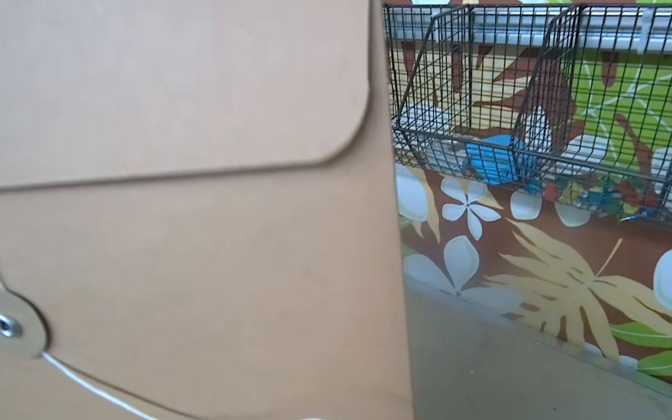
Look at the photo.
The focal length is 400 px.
**Question:** Which object, the surface at x=536, y=349 or the surface at x=289, y=88, has more distance to the camera?
**Answer:** surface at x=536, y=349

**Question:** What's the difference between how far the surface at x=518, y=95 is and how far the surface at x=610, y=53 is from the camera, in m? Just the number.
**Answer:** 0.081

**Question:** Depth reading at the surface at x=174, y=315, in m? Just the number.
**Answer:** 0.120

**Question:** What's the length of the vector from the surface at x=165, y=308 to the surface at x=174, y=315, in m? Just the number.
**Answer:** 0.003

**Question:** Is it more than 0.2m from the camera to the surface at x=297, y=60?
**Answer:** no

**Question:** how far between the surface at x=518, y=95 and the surface at x=610, y=53
[m] Just the number.
**Answer:** 0.101

**Question:** Report the depth value at the surface at x=165, y=308. [m] Just the number.
**Answer:** 0.120

